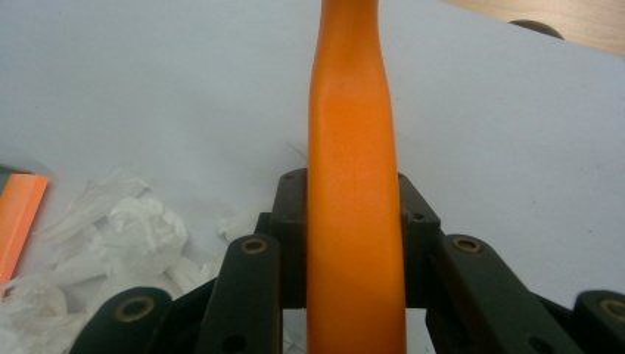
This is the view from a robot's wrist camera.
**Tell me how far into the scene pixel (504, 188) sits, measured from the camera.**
around 6.6 in

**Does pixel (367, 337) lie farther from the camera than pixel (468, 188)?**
no

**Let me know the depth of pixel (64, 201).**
around 7.0 in

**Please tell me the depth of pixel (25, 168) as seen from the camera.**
around 7.4 in

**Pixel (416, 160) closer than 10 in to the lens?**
yes

